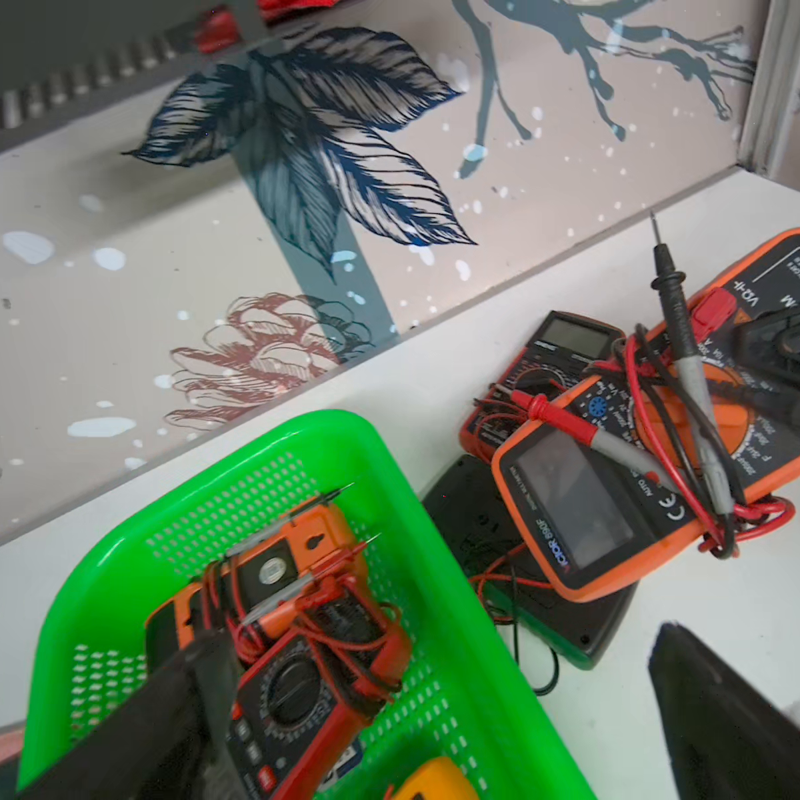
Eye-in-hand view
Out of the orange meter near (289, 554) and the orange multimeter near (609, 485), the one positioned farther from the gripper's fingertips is the orange meter.
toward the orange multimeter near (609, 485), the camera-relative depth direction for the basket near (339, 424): closer
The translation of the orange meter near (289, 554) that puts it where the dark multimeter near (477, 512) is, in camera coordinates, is 6.0 inches to the right, 1.3 inches up and 0.2 inches back.
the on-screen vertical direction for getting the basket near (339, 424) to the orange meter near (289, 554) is down
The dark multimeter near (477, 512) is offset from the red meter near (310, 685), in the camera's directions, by 4.4 inches to the right, 3.3 inches up and 2.9 inches forward.
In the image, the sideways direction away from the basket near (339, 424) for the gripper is right.
